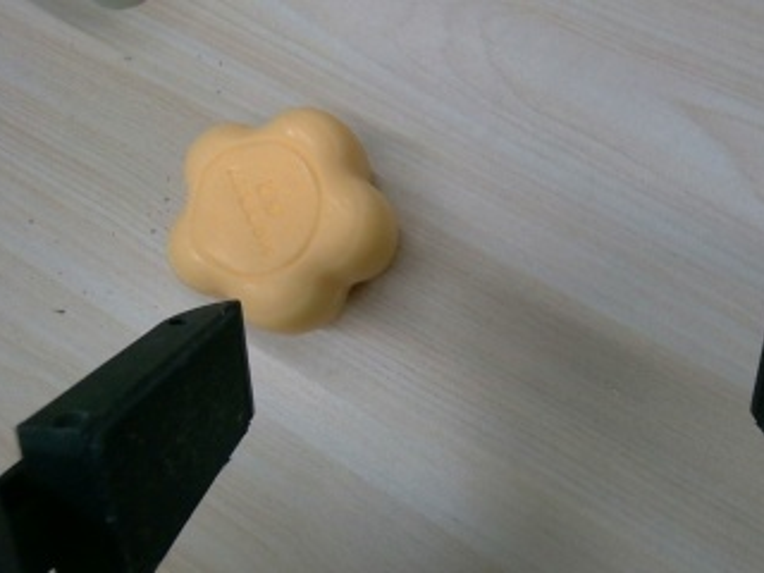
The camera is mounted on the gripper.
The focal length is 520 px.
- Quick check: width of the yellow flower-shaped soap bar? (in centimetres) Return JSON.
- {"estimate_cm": 6}
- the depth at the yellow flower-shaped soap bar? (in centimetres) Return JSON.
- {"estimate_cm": 14}
